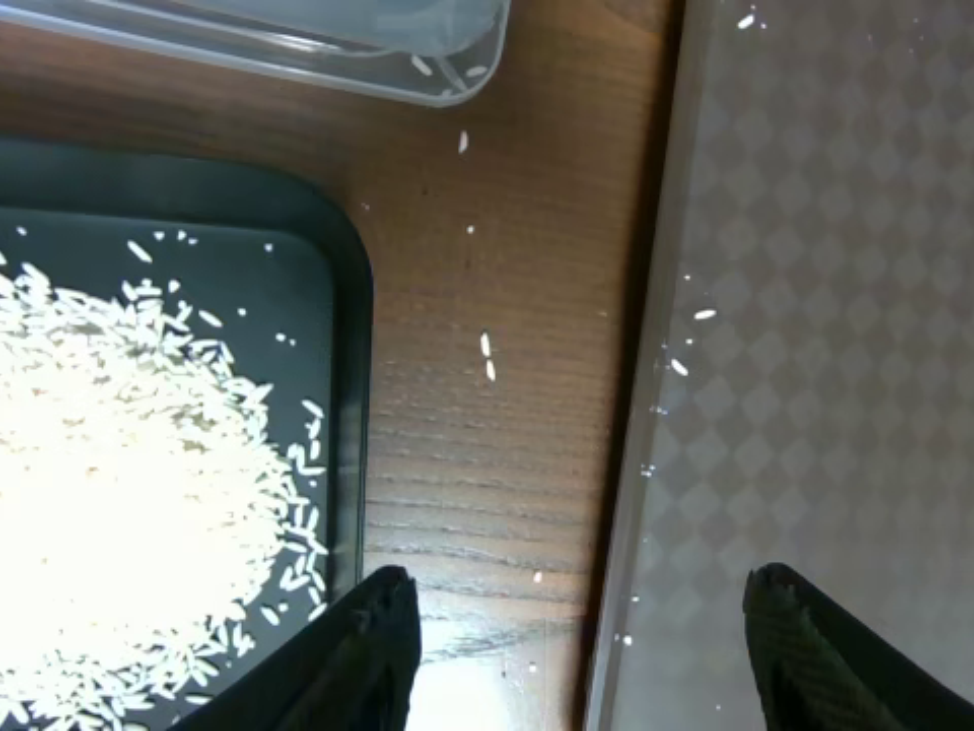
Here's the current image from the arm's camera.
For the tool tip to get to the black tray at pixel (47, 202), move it thirteen centimetres to the left, four centimetres up and nine centimetres forward.
